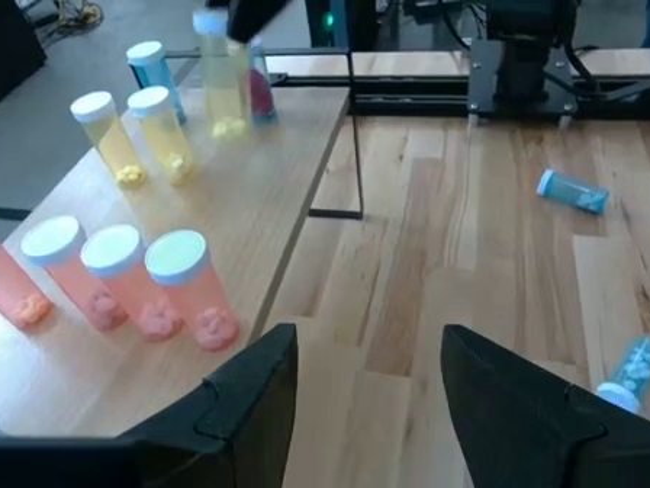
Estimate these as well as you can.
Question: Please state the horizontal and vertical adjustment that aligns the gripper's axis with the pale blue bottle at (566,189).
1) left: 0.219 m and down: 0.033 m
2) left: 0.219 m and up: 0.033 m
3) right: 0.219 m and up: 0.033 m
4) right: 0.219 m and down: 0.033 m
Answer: 4

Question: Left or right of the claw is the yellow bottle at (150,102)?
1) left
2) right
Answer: 1

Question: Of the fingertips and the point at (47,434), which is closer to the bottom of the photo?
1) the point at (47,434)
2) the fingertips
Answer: 1

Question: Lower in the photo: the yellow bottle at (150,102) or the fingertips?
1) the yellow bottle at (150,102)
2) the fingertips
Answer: 2

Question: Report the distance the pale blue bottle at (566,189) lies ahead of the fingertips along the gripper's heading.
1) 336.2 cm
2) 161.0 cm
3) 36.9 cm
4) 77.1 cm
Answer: 3

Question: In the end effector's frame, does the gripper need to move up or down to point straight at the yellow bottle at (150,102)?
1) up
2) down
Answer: 1

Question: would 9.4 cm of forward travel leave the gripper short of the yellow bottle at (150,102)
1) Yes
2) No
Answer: 1

